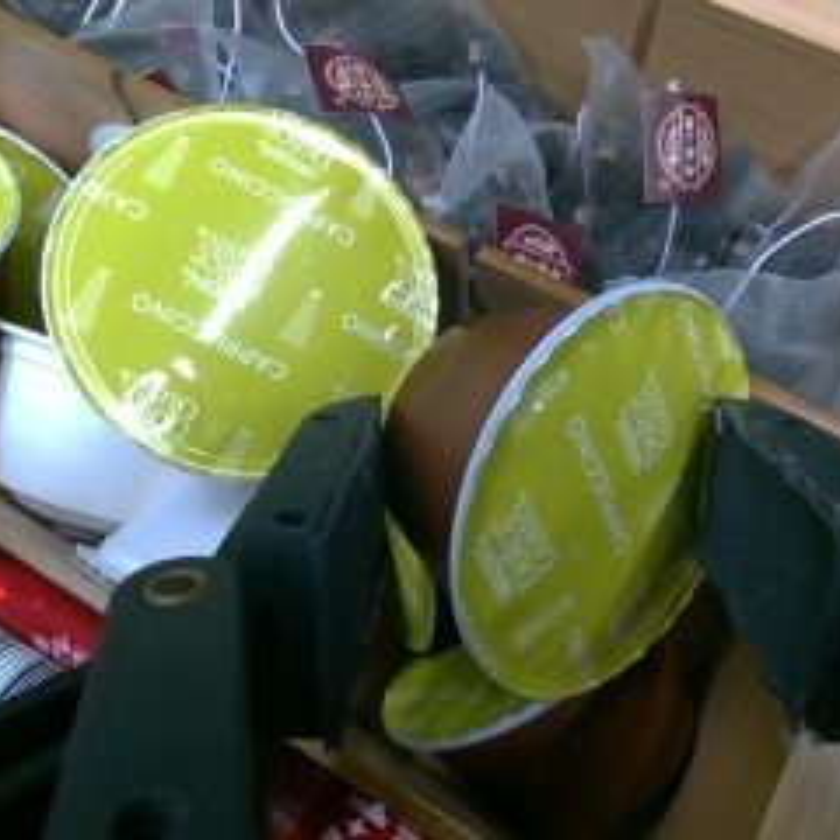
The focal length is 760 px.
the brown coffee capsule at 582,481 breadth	3.7 centimeters
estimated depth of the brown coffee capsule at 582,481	8.5 centimeters
